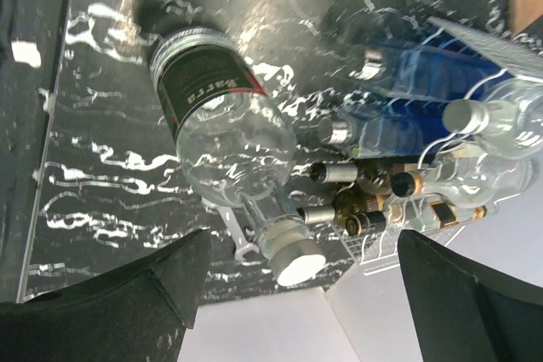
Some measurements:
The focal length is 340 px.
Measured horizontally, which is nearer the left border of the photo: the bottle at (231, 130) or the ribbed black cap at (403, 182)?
the bottle
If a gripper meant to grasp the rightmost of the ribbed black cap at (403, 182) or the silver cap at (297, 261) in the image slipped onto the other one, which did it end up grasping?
the silver cap
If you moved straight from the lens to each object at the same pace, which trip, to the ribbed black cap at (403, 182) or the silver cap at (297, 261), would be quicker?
the silver cap
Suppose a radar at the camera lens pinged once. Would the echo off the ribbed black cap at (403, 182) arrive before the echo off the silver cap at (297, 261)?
no
